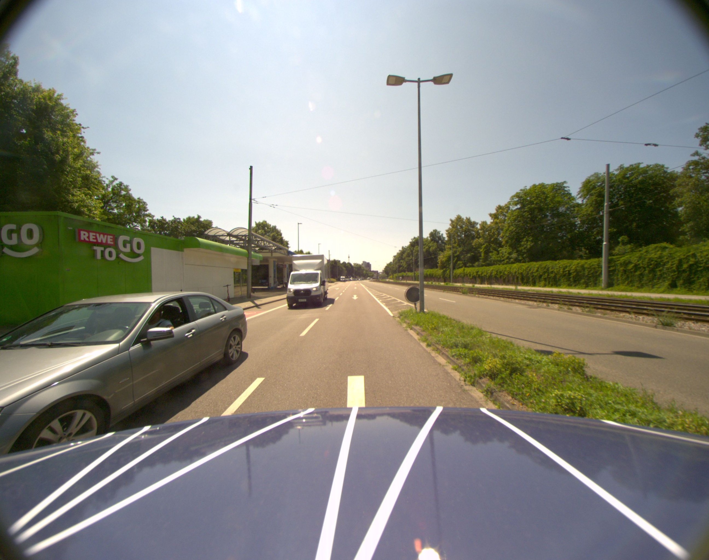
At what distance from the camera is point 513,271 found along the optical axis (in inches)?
1307

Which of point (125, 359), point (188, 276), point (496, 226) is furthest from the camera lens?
point (496, 226)

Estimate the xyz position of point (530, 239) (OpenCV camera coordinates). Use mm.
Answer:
(23315, -5804, 33256)

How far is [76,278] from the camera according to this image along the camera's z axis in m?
8.64

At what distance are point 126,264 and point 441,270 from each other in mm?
57975

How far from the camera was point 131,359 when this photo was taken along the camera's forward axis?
105 inches

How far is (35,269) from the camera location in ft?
26.5

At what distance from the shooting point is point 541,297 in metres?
18.5

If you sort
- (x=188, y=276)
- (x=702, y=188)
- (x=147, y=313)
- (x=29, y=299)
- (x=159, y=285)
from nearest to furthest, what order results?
(x=147, y=313) < (x=29, y=299) < (x=159, y=285) < (x=188, y=276) < (x=702, y=188)

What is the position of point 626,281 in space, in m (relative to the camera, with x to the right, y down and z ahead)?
(21.13, -0.11, 19.47)

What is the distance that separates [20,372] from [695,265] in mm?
27727

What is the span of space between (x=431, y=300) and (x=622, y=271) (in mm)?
16222

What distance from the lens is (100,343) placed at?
3.48 meters

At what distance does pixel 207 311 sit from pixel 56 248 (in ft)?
26.8

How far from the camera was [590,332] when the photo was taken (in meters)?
7.23

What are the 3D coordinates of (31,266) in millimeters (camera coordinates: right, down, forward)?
(-10539, -525, 8089)

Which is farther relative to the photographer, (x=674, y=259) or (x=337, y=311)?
(x=674, y=259)

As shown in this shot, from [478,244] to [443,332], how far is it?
50.2 m

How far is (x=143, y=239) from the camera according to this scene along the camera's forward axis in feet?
37.3

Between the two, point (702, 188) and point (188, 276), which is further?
point (702, 188)

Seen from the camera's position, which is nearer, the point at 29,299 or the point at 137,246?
the point at 29,299

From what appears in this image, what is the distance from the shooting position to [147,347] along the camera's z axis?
281cm

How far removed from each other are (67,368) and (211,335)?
5.85 feet
